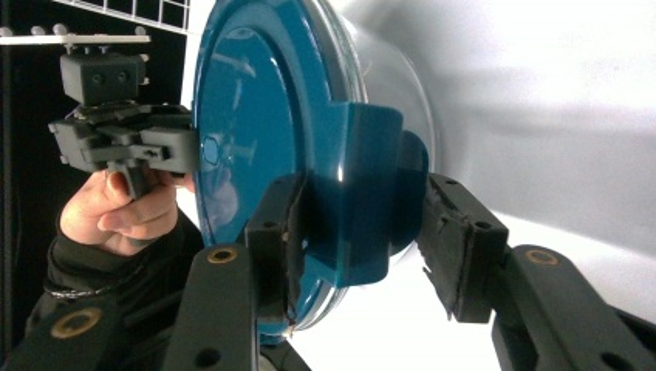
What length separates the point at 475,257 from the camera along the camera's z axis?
70mm

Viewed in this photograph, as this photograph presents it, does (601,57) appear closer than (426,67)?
Yes

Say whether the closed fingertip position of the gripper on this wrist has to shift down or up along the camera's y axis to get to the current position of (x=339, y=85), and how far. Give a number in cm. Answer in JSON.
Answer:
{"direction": "up", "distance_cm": 3.2}

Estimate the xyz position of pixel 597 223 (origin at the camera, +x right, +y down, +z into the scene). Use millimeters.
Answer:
(81, 11, 99)

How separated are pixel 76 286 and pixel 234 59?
1.094 ft

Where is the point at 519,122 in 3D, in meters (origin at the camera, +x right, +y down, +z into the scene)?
(0.068, -0.022, 0.119)

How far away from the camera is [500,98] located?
12.5 cm

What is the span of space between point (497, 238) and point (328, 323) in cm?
16.6

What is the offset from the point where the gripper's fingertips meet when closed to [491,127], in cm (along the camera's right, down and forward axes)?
(5.4, -2.9, 1.5)

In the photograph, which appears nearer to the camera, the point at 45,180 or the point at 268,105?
the point at 268,105

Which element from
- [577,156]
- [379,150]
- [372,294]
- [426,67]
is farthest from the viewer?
[372,294]

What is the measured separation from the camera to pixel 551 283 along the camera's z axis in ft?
0.195

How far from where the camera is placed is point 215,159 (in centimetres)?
18.4

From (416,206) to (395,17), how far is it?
117 mm

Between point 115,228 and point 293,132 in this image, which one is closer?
point 293,132

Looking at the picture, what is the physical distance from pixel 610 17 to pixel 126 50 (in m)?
0.302

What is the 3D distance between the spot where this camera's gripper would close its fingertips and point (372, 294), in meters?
0.087

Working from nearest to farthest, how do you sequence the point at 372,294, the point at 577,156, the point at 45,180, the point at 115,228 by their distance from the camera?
the point at 577,156
the point at 372,294
the point at 115,228
the point at 45,180

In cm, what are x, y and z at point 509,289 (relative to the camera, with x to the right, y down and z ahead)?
(3.6, 2.0, 6.5)

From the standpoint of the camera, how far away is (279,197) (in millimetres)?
83

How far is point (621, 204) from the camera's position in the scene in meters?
0.095

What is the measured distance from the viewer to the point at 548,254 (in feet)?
0.225

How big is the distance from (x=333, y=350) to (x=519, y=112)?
0.552ft

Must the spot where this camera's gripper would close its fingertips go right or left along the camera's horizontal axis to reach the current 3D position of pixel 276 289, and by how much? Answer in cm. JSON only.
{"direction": "left", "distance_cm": 2.0}

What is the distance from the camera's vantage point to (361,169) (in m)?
0.081

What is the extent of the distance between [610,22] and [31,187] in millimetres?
1310

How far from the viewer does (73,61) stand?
226 mm
